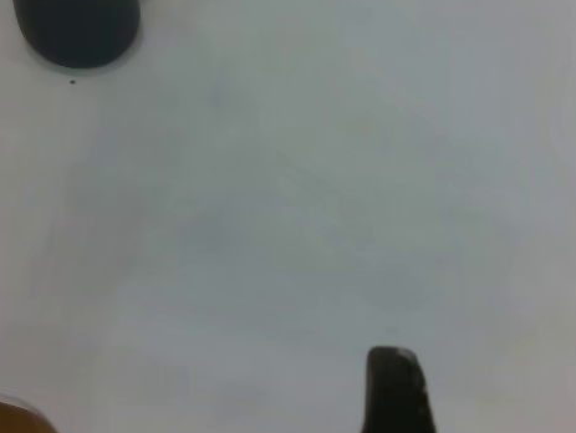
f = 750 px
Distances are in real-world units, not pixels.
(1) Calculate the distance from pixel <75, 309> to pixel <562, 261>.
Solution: 334 mm
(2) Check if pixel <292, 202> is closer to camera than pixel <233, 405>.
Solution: no
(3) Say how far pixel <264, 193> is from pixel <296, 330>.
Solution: 106 mm
